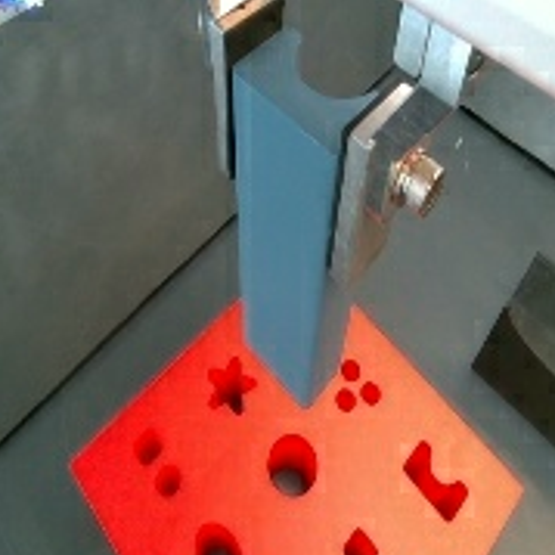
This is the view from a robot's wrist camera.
Figure out whether the point at [224, 420] or the point at [100, 91] is nearer the camera. Tell me briefly.
The point at [224, 420], it seems.

Estimate the distance from the camera to the point at [302, 336]. Tell me briefly.
About 163 millimetres.

how far away is the point at [181, 113] from the point at [100, 91]
Answer in a sentence.
I'd say 75 millimetres.

How much farther from the camera is the point at [181, 113] than the point at [255, 85]? Answer in a sentence.
The point at [181, 113] is farther by 334 millimetres.

quick q: the point at [277, 503] farther from cam than the point at [311, 72]? Write 1 for yes and 0 for no.
0

